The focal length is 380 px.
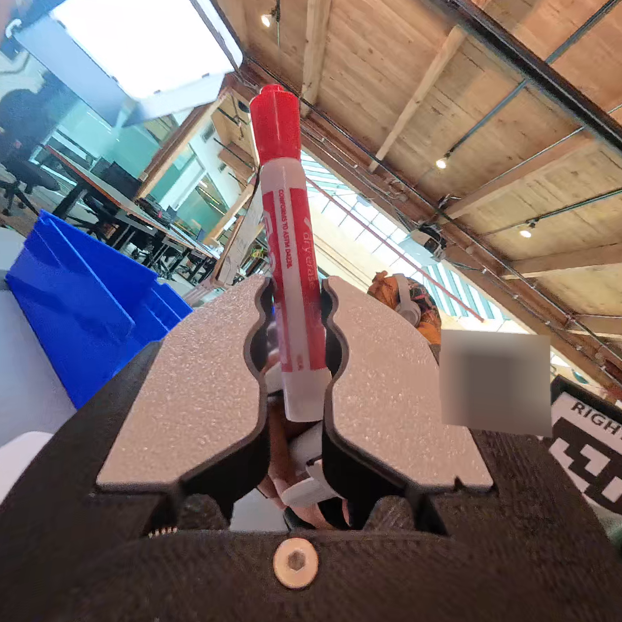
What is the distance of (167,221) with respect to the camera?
4703 millimetres

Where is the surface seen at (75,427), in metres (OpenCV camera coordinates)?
(-0.046, 0.022, 0.071)

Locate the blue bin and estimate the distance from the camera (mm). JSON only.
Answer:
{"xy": [82, 308], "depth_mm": 384}

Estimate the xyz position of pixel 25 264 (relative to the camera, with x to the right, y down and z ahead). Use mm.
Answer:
(-363, -60, 463)

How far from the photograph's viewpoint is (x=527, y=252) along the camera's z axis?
4955 mm

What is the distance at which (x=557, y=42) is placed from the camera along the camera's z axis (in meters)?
2.55

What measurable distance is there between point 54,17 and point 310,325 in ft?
2.50

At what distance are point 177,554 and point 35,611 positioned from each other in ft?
0.06

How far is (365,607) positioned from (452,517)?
0.02 m

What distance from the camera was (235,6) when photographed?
4370mm

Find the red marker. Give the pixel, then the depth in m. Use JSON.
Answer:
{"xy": [293, 279], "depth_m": 0.130}

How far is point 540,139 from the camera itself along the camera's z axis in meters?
3.40

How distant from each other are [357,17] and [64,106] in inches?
150.97

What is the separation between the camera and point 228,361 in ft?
0.29

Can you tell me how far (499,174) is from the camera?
13.540 ft

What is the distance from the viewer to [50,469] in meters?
0.06
